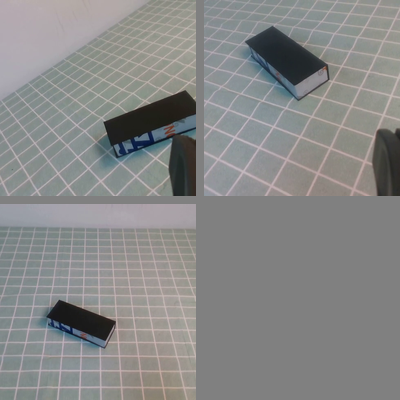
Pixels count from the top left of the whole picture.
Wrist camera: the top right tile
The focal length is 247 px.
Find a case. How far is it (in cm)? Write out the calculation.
Location: (287, 61)
Endpoints: (272, 76), (301, 45)
Size in the image = sqrt((301 - 272)^2 + (76 - 45)^2) = 42 px
Real size: about 7.6 cm
Depth = focal length * real size / size in the image = 247 * 7.6 / 42 = 44.7 cm
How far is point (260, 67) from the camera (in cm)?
48.7
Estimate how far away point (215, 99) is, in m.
0.449
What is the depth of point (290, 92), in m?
0.425
